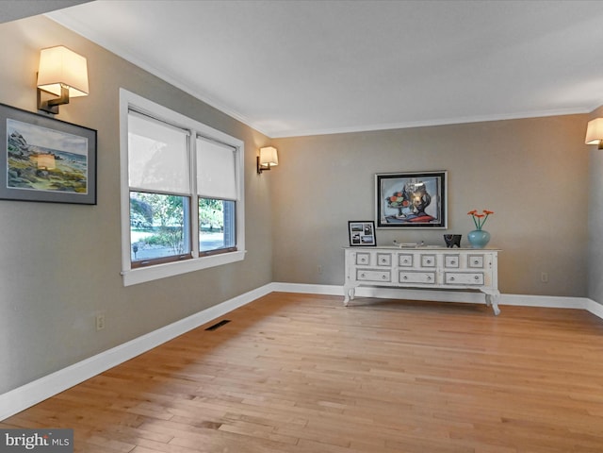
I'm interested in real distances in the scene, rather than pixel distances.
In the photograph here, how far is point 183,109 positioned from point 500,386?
144 inches

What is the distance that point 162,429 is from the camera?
1.97m

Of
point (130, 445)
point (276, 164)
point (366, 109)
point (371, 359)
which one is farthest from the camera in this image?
point (276, 164)

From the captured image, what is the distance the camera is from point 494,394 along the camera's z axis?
2.35 m

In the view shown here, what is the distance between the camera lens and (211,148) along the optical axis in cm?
422

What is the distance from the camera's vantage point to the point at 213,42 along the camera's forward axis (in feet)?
9.02

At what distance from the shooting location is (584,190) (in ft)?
14.8

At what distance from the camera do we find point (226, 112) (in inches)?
174

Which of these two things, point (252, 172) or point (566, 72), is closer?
point (566, 72)

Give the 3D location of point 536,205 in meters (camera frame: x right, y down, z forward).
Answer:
(3.09, -0.28, 4.66)

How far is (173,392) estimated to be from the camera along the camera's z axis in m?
2.40

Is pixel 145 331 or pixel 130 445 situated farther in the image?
pixel 145 331

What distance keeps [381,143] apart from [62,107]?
4.00 metres

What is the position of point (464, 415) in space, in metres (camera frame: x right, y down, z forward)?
(0.96, 1.11, 2.09)

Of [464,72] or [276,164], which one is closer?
[464,72]

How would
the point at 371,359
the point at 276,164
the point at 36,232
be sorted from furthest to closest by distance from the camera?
1. the point at 276,164
2. the point at 371,359
3. the point at 36,232

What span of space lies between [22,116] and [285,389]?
2404 mm

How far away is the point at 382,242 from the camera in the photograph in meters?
5.26

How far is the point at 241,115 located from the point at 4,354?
355 centimetres

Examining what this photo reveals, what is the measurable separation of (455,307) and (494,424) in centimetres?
289

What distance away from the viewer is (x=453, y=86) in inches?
145

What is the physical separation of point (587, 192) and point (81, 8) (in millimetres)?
5598

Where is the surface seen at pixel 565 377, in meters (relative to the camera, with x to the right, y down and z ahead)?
(1.93, 1.10, 2.60)
